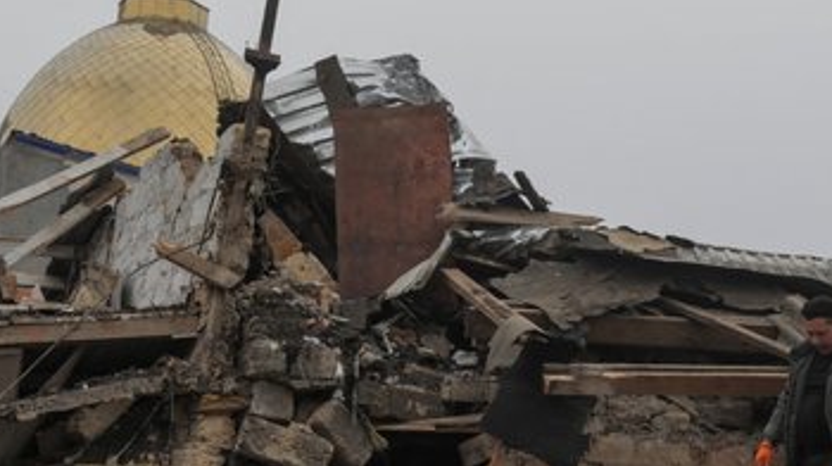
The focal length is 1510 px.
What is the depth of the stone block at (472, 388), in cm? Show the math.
Edges: (440, 386), (497, 387)
True size: about 36.9 cm
Size in pixels = sqrt((497 - 440)^2 + (387 - 386)^2) = 57 px
Distance from the camera = focal length * true size / size in pixels = 1510 * 36.9 / 57 = 977.5 cm
